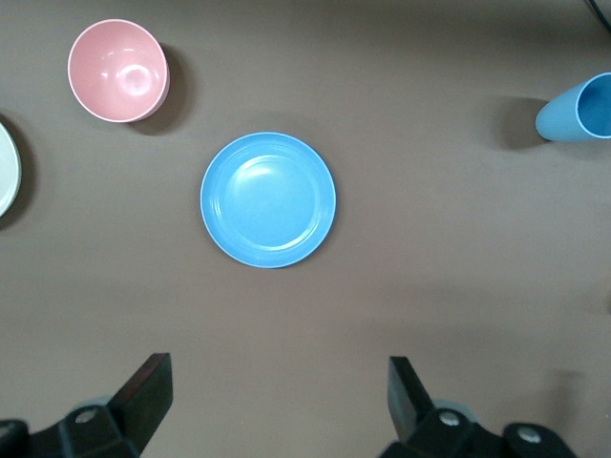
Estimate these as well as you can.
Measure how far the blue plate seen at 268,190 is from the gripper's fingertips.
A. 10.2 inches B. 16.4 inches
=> B.
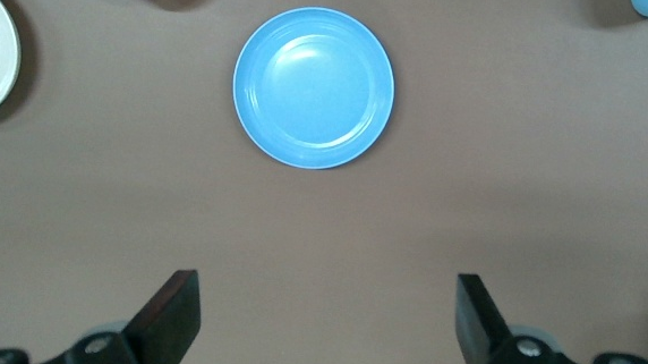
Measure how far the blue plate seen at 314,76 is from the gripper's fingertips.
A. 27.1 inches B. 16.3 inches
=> B.
